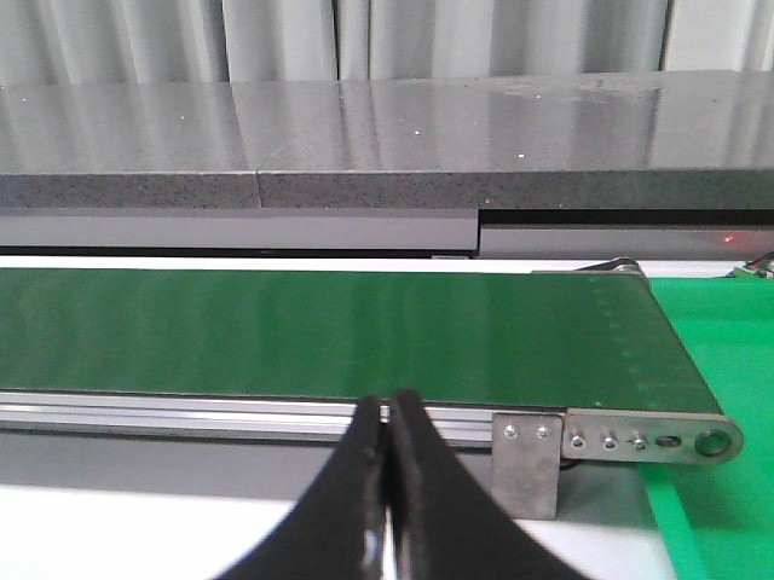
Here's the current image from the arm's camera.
quick check: the small metal bracket at (525, 438) left or right of the tool tip
A. left
B. right

B

How far in the gripper's pointing direction does the small metal bracket at (525, 438) lie beyond the fingertips?
A. 7.5 cm
B. 14.7 cm

B

